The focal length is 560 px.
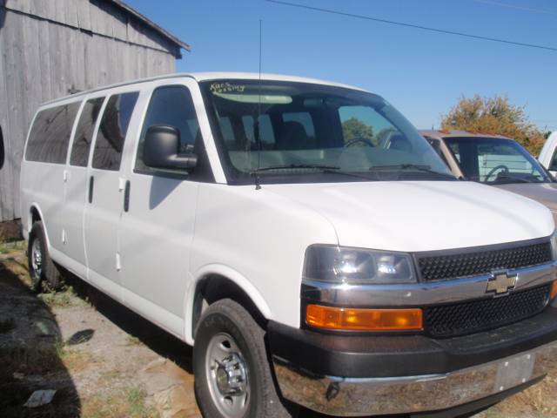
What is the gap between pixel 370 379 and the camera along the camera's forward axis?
2395 mm

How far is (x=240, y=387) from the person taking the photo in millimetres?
2982

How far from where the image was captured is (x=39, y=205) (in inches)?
240

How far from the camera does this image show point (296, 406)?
9.07 ft

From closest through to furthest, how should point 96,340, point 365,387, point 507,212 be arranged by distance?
1. point 365,387
2. point 507,212
3. point 96,340

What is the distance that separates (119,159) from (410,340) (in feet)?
8.95

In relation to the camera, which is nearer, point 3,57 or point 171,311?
point 171,311

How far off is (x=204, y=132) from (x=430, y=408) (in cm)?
195

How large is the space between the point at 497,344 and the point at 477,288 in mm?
290

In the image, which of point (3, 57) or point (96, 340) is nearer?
point (96, 340)

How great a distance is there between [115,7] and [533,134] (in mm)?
25077

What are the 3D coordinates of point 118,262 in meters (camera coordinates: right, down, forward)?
(-1.19, 0.40, 4.20)

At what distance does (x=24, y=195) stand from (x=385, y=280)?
5.45 meters

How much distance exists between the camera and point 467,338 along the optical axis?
266 centimetres

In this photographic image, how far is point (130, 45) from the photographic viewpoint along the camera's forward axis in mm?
10766

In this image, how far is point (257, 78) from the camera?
3.90m

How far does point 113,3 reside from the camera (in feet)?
33.7

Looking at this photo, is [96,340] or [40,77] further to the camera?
[40,77]

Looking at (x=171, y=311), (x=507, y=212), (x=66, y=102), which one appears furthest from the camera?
(x=66, y=102)

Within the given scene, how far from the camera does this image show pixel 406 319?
8.19 ft

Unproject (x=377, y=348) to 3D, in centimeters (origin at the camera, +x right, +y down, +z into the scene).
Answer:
(42, 60, 243)

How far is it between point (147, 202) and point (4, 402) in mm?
1550

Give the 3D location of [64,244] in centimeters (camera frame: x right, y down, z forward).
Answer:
(-204, 34, 539)
